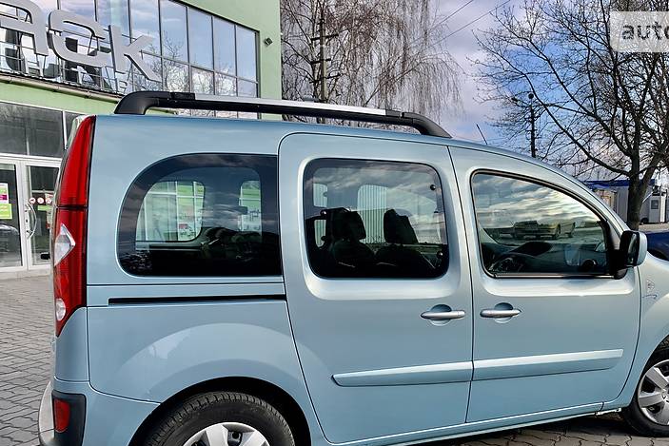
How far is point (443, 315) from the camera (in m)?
2.649
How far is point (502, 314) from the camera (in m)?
2.791
